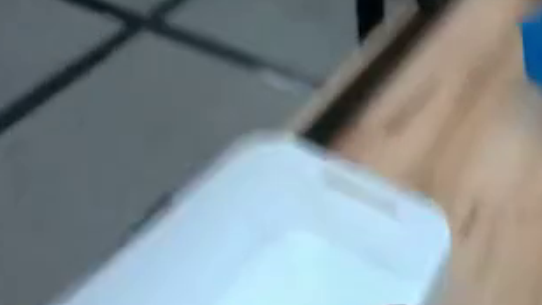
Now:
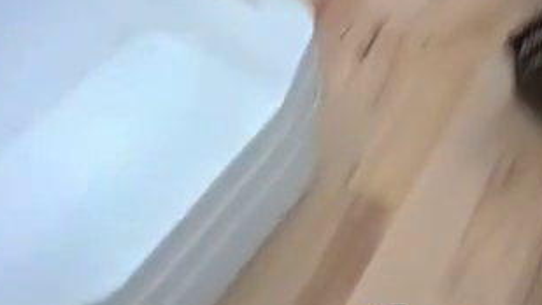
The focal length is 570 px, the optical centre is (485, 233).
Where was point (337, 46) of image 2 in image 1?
hidden
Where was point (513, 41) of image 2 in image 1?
out of view
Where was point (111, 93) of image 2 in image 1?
[261, 289]
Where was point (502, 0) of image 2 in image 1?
out of view
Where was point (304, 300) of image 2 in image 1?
out of view
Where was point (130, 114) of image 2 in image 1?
out of view
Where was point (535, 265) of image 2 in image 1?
out of view
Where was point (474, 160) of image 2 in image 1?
out of view
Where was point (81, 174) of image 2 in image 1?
out of view
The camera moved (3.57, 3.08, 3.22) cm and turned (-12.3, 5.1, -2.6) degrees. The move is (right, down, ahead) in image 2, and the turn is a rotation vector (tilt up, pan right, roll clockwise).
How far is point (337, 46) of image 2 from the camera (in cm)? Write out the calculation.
Same point in image 1: hidden, so can't triangulate
Depth by eye ≈ 42.0 cm
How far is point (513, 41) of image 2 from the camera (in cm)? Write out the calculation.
Same point in image 1: out of view, so can't triangulate
Depth by eye ≈ 38.3 cm
